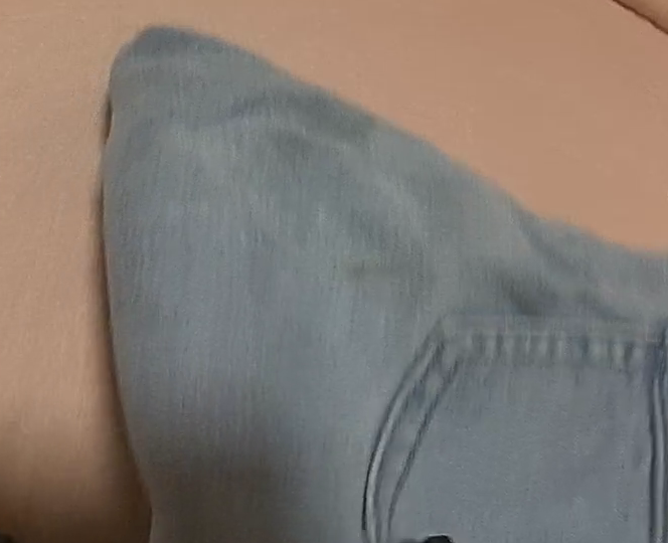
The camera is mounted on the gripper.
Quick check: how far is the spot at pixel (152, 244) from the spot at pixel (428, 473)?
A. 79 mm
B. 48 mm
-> A
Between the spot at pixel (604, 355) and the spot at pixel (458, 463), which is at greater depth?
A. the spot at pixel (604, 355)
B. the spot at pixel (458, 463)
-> A
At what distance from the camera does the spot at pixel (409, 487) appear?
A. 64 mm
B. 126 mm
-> B
